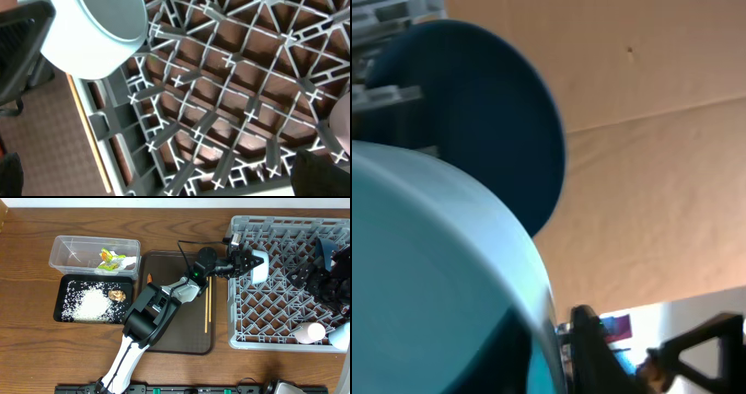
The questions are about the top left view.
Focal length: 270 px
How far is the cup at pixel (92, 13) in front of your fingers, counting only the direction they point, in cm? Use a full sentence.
Only counting the approach direction, the cup at pixel (92, 13) is forward of the fingertip plane by 12.7 centimeters.
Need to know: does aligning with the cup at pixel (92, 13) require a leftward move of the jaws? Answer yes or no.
yes
